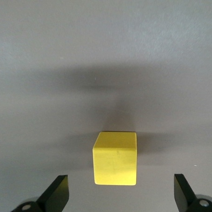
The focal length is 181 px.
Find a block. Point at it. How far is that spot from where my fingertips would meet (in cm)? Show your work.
Where the fingertips would meet: pixel (121, 177), depth ~ 16.4 cm
Block: pixel (115, 157), depth ~ 20.3 cm
Forward = object depth - fingertip depth = 20.3 - 16.4 = 3.9 cm
Right of the fingertips ~ -1.0 cm
Down from the fingertips ~ -0.8 cm
Straight-line distance = sqrt(forward**2 + right**2 + down**2) = sqrt(3.9**2 + (-1.0)**2 + (-0.8)**2) = 4.1 cm
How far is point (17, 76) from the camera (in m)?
0.228
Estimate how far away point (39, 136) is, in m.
0.253
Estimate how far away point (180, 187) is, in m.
0.128
